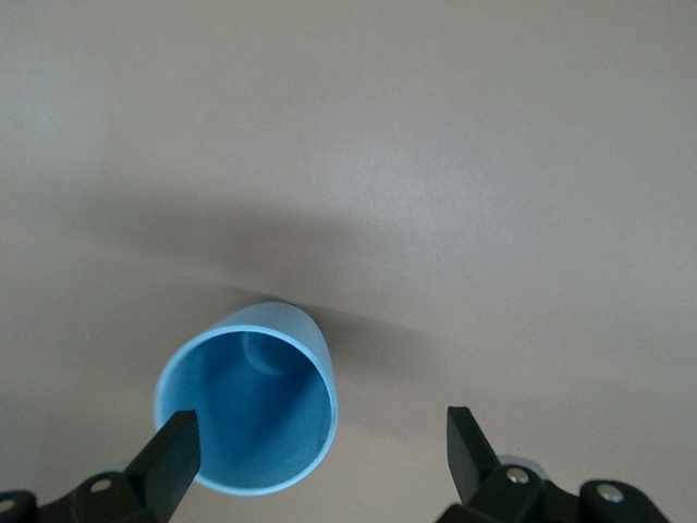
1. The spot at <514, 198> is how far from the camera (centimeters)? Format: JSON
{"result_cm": 27.2}
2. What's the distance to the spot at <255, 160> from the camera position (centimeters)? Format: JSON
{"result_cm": 26.7}
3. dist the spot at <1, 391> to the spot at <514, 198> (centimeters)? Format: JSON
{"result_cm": 36.4}
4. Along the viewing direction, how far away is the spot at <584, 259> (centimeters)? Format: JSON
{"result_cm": 27.7}
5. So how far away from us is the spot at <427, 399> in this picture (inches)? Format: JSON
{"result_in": 11.3}
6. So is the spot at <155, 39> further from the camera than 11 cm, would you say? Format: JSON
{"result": true}
